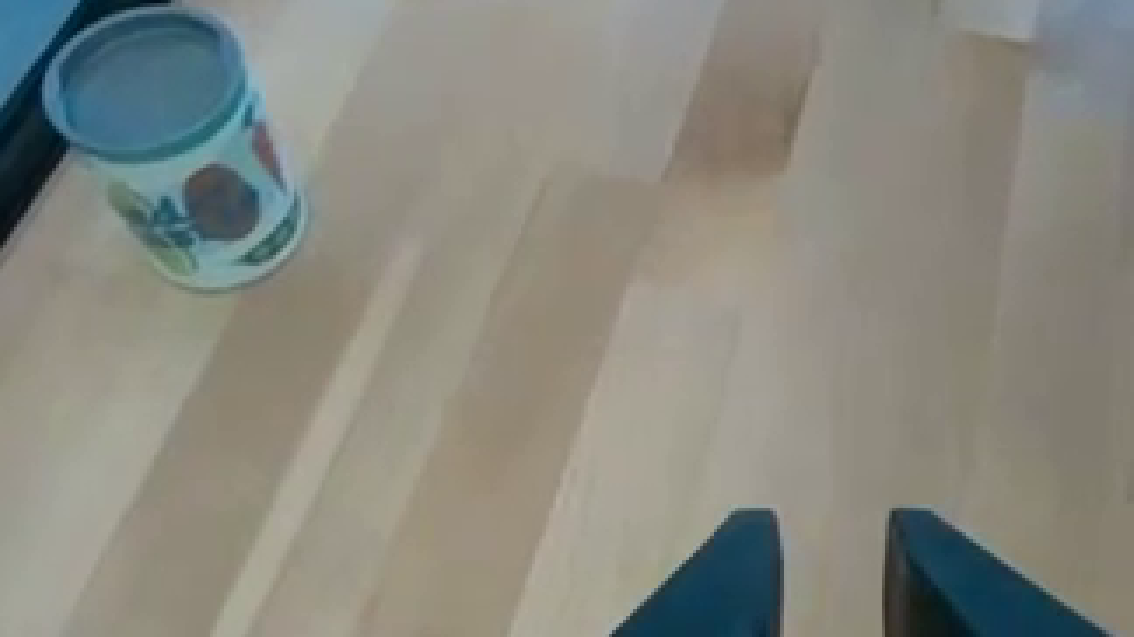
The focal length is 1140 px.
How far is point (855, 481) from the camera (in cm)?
40.8
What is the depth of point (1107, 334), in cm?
44.4
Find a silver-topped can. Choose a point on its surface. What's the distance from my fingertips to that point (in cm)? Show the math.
Where the fingertips would meet: at (829, 561), depth: about 11.0 cm
Silver-topped can: at (183, 148), depth: about 37.4 cm
Forward = object depth - fingertip depth = 37.4 - 11.0 = 26.4 cm
Right of the fingertips: about -18.9 cm
Down from the fingertips: about -9.0 cm
Straight-line distance = sqrt(forward^2 + right^2 + down^2) = sqrt(26.4^2 + (-18.9)^2 + (-9.0)^2) = 33.7 cm
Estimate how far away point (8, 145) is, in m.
0.45
